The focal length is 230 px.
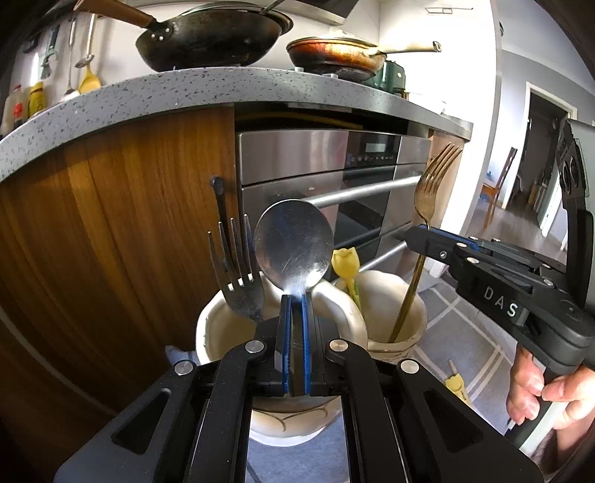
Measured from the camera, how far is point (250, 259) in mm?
123

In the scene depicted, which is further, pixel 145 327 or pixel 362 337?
pixel 145 327

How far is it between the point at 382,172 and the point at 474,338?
0.400 m

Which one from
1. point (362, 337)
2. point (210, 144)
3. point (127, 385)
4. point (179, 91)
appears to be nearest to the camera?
point (362, 337)

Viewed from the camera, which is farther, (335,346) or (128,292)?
(128,292)

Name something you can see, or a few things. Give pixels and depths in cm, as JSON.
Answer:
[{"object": "yellow tulip-topped utensil", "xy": [346, 264], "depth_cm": 17.4}, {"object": "silver spoon", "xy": [293, 245], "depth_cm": 11.7}, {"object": "silver fork", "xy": [238, 268], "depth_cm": 12.1}]

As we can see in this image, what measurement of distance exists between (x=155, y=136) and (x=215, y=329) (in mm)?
222

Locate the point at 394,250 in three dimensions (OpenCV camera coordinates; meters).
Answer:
(0.279, 0.014, 0.621)

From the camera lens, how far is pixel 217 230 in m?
0.316

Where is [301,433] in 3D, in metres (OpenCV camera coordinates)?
(0.002, 0.111, 0.101)

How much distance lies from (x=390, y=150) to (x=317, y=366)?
0.519 m

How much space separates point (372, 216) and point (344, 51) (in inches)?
18.54

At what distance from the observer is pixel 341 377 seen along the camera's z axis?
67mm

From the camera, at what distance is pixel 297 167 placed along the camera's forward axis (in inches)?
13.61

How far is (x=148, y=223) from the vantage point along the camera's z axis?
24.5cm

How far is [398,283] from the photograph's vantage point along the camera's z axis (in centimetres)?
18.6

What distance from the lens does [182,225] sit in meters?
0.278

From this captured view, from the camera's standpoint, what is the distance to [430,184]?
0.139 metres
